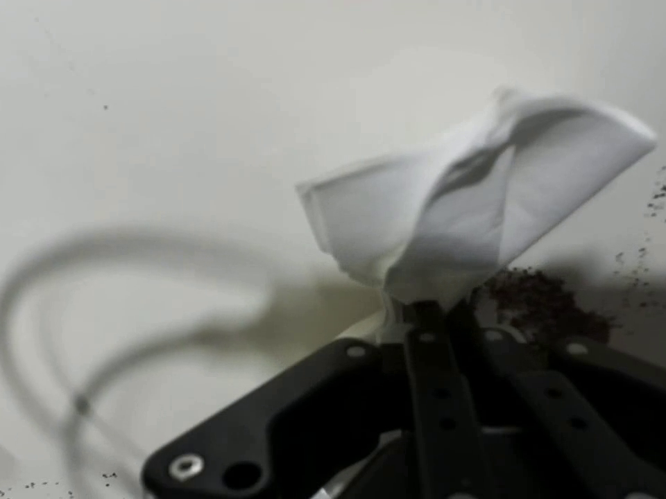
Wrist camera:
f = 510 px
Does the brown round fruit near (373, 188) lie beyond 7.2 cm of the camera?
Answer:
no brown round fruit visible
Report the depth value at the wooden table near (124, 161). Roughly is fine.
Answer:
no wooden table in this image
At which pixel can you see a paper towel, and how far away, in cm?
Answer:
(449, 207), 14 cm
